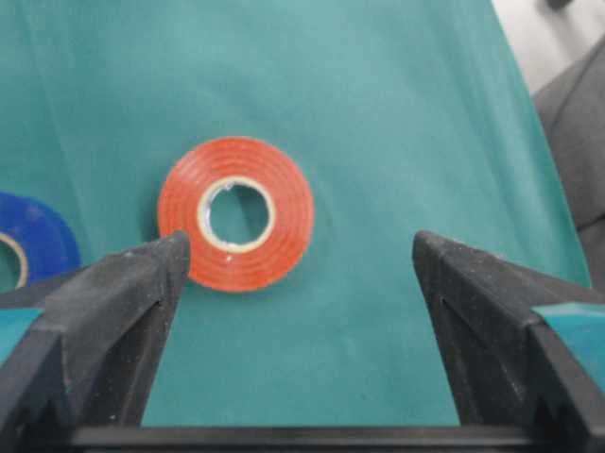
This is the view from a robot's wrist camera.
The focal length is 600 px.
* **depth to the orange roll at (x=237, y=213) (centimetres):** 31
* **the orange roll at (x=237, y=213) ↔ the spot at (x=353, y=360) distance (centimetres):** 10
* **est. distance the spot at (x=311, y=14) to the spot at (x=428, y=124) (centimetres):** 8
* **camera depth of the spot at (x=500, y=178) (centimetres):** 32
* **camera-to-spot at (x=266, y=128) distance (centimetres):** 31
